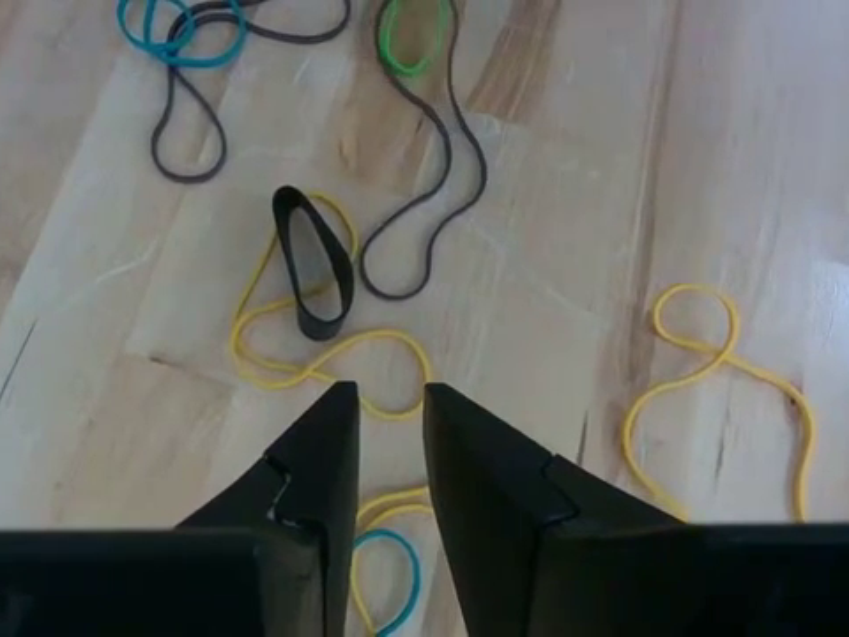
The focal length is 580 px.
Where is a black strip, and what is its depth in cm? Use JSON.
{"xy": [319, 328], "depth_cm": 21.0}
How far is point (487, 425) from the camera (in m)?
0.085
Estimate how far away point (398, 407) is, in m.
0.215
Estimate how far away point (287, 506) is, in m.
0.062
